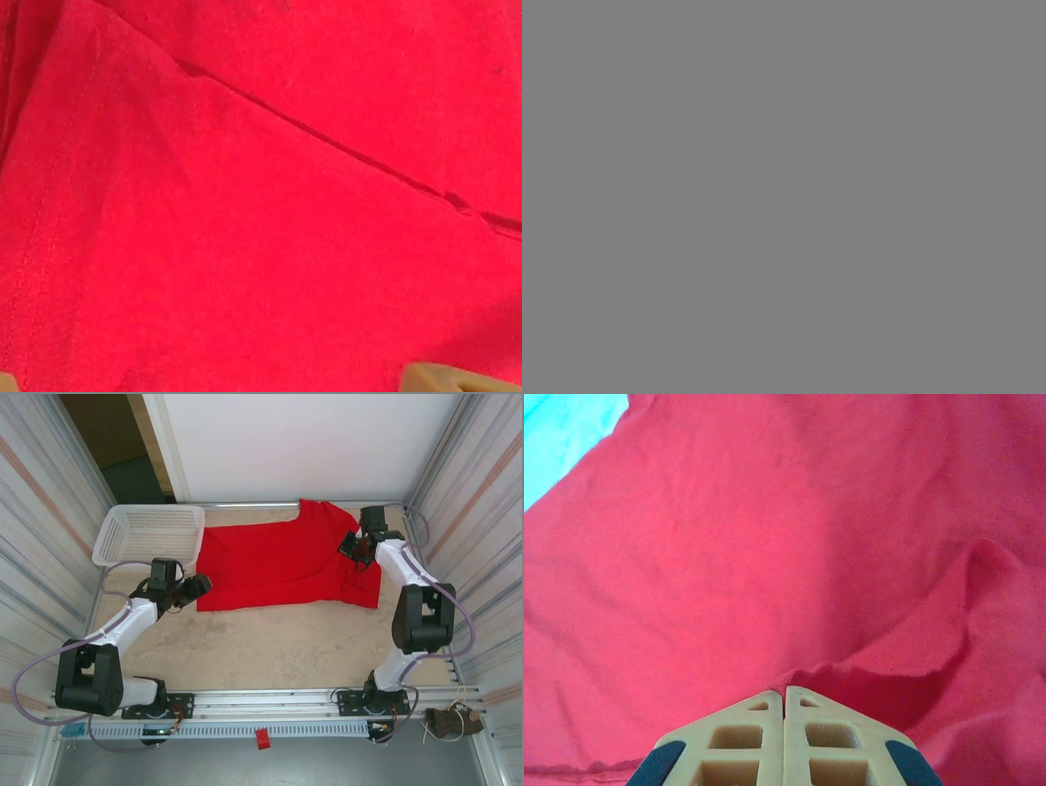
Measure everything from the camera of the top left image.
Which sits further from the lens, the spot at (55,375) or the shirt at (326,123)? the shirt at (326,123)
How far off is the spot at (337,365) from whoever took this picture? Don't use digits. twenty-three centimetres
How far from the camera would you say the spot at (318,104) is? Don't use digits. twenty-three centimetres
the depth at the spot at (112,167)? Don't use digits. eighteen centimetres
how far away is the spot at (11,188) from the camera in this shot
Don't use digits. sixteen centimetres
